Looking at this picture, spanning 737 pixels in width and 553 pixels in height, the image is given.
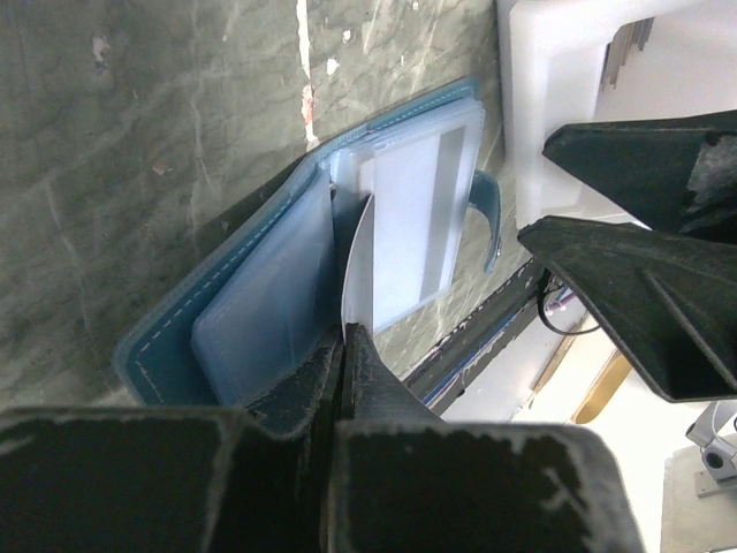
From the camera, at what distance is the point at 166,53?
90mm

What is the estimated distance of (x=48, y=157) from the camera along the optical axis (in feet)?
0.274

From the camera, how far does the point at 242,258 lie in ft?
0.367

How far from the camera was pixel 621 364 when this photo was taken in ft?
3.023

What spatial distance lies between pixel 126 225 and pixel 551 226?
0.392ft

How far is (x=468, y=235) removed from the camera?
0.252m

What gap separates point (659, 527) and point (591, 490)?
0.917 metres

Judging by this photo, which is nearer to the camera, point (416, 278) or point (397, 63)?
point (397, 63)

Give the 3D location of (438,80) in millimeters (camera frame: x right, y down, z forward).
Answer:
(25, -71, 161)

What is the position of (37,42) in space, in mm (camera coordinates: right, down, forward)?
(-55, -40, 74)

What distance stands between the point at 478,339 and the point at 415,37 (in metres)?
0.268

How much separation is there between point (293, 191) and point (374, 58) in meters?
0.048

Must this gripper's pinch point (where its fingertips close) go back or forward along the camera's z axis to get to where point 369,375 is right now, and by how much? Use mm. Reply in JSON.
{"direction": "back", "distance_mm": 52}

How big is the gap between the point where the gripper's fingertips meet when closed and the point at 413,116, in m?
0.076

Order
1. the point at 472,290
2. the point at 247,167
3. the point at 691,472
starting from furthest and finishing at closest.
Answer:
1. the point at 691,472
2. the point at 472,290
3. the point at 247,167

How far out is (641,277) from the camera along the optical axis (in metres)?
0.136

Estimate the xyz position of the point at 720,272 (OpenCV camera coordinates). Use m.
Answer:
(0.095, -0.002, 0.120)

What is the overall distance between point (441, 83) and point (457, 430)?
15.5 cm

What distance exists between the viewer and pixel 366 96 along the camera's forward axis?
0.138 m

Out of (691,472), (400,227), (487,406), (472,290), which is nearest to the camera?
(400,227)

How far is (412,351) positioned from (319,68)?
7.61 inches

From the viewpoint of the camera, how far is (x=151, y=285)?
0.114m

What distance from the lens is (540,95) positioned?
165mm

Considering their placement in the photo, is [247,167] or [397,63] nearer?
[247,167]

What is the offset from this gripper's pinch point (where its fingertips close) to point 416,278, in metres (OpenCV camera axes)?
(0.020, -0.019, 0.049)

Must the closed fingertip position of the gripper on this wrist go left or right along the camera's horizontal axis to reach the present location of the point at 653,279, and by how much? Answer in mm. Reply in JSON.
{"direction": "right", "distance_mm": 84}

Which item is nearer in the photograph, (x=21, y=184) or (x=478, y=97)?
(x=21, y=184)
